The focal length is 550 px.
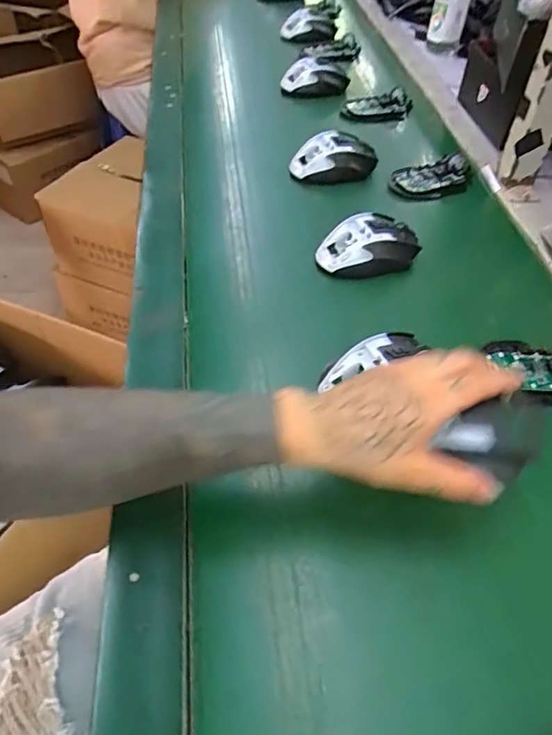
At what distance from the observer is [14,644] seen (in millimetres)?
398

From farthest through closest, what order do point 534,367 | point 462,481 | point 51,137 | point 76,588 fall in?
point 51,137, point 534,367, point 76,588, point 462,481

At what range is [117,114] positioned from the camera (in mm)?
1645

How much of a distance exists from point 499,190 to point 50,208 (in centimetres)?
95.7

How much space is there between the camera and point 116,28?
1.436m

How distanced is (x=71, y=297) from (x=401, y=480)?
125.5cm

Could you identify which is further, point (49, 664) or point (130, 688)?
point (49, 664)

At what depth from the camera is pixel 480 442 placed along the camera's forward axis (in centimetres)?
36.5

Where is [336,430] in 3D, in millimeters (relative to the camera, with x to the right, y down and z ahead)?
(38, 40, 347)

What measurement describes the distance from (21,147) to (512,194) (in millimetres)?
1683

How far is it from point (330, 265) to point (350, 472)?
0.987 feet

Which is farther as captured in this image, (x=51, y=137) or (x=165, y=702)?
(x=51, y=137)

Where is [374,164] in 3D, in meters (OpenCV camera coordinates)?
(0.132, -0.272, 0.737)

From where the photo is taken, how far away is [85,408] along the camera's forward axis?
13.26 inches

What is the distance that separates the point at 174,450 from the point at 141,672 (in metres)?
0.136

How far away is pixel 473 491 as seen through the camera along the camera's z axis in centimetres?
36.2

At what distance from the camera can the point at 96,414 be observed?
336mm

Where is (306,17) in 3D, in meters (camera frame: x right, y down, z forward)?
(0.062, -0.699, 1.096)

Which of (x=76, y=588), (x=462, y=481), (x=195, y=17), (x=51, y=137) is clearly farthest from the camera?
(x=51, y=137)

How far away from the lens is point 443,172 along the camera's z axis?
0.730 m

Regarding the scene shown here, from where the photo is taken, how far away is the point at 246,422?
0.341 meters

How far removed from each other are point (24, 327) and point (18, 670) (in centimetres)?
50.8

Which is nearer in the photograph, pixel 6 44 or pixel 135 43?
pixel 135 43
